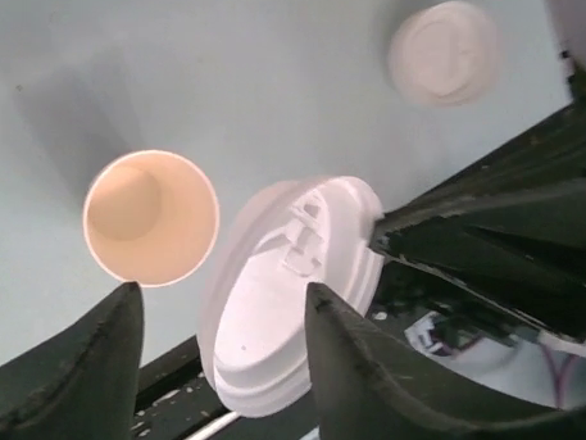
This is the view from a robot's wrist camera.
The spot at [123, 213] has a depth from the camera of 437 millimetres.
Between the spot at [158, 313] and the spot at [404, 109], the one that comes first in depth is the spot at [158, 313].
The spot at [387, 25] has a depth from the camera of 534 millimetres.
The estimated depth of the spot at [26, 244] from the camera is 408 millimetres.
